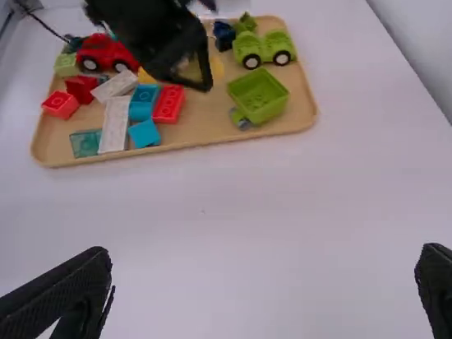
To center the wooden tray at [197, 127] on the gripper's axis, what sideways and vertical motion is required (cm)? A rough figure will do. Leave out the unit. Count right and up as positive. [-9, -10]
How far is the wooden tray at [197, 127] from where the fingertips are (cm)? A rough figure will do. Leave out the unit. 36
